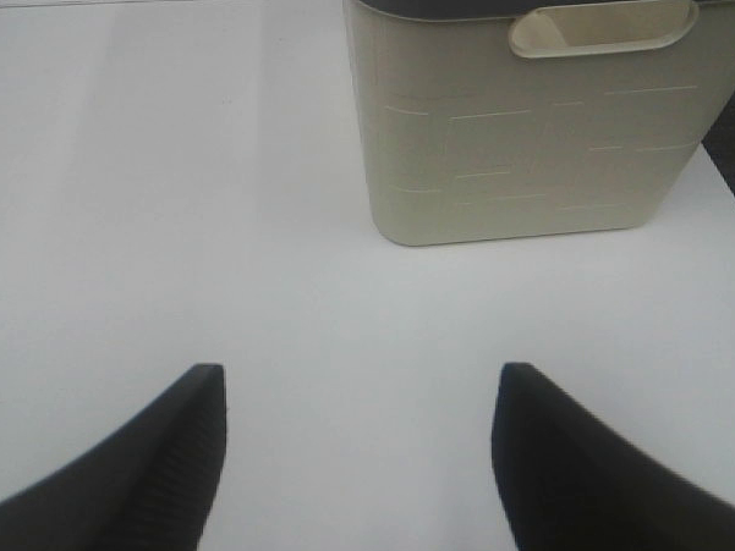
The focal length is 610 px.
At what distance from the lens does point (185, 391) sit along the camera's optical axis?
102 millimetres

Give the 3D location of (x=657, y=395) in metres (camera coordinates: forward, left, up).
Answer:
(0.397, -0.184, -0.076)

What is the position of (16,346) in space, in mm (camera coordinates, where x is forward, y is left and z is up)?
(415, 236, -47)

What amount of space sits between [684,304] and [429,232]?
0.605 feet

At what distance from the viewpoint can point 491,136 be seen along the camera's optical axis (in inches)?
14.52

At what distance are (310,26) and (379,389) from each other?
0.427m

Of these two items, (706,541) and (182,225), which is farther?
(182,225)

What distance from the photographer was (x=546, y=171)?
0.404m

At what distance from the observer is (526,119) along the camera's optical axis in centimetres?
36.0

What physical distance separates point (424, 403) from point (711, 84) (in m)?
0.252

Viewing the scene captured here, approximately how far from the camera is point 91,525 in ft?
0.220

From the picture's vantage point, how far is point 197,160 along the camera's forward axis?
52.3 centimetres

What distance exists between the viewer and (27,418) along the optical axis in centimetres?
38.5

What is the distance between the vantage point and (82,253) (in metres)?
0.462

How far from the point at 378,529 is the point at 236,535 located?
0.258 ft

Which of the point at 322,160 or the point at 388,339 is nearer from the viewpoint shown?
the point at 388,339

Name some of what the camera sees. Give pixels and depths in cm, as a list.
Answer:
- beige bin (517,137): 37.2 cm

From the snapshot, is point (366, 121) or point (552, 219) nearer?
point (366, 121)
